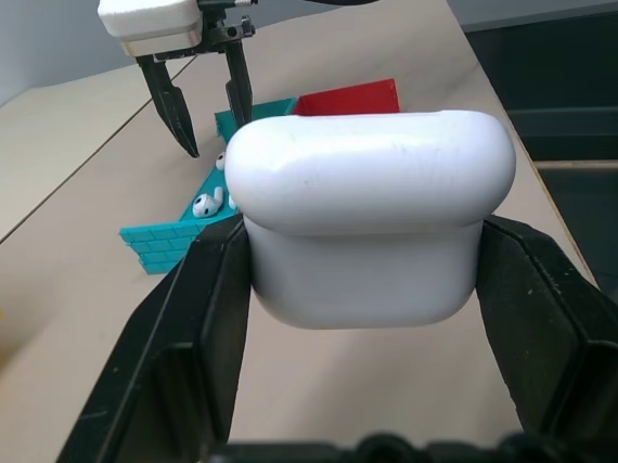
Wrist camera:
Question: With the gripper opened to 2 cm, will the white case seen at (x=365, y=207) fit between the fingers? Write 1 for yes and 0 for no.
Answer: 0

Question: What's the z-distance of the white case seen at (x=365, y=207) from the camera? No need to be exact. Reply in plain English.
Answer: The depth is 7 cm.

